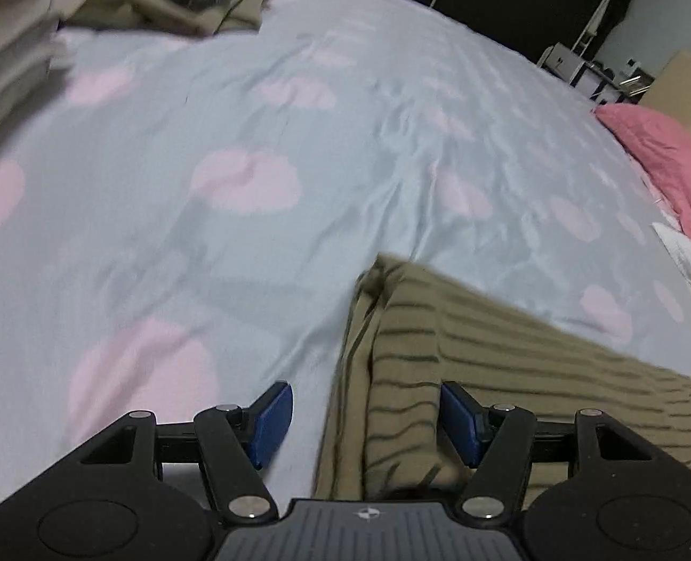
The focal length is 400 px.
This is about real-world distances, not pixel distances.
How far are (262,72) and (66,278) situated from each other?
29.4 cm

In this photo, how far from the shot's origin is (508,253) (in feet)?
0.98

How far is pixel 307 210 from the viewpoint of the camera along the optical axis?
0.813 feet

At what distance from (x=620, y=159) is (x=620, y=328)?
2.578 ft

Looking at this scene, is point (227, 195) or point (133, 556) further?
point (227, 195)

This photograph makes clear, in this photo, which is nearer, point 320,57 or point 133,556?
point 133,556

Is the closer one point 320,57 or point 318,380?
point 318,380

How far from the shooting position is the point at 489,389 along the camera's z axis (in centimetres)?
16.2

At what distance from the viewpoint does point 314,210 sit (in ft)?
0.82

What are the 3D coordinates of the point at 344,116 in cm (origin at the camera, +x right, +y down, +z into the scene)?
(-0.2, -15.4, 35.2)

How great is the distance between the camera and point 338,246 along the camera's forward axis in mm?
236

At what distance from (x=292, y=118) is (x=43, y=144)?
206 mm

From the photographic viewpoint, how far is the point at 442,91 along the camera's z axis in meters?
0.53

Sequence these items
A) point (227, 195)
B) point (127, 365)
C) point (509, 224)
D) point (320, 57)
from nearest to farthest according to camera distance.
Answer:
1. point (127, 365)
2. point (227, 195)
3. point (509, 224)
4. point (320, 57)

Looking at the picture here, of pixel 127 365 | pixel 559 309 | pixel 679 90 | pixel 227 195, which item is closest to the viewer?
pixel 127 365

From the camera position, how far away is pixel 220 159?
0.25 m

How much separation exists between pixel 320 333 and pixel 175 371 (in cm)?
7.2

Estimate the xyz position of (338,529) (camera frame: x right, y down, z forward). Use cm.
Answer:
(-0.2, 3.8, 5.3)

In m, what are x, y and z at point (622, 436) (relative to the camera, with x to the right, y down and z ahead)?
(0.066, 0.037, 0.073)

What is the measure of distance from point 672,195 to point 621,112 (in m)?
0.43

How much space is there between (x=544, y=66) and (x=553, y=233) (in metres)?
2.21

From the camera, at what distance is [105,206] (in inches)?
7.82

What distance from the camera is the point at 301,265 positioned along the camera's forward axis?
21.8cm
